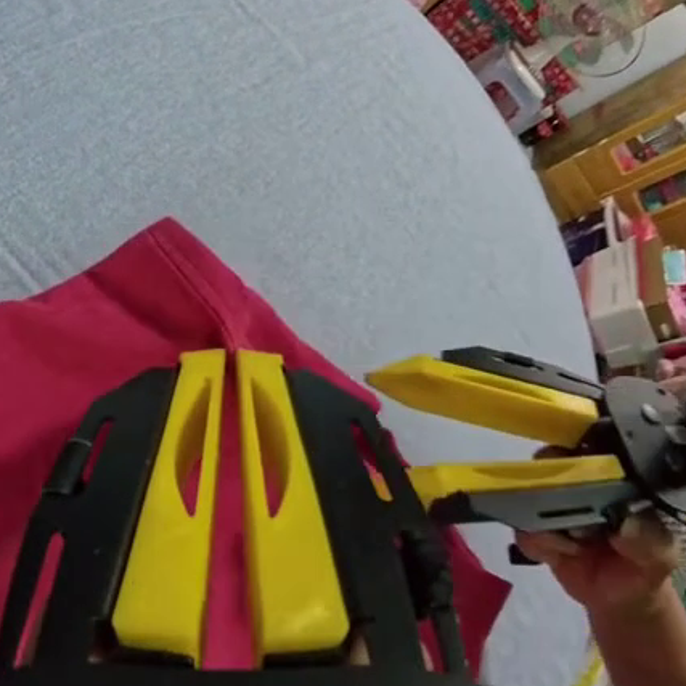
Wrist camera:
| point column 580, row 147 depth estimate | 107 inches. |
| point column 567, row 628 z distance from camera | 18 inches. |
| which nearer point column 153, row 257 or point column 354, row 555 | Point column 354, row 555. |
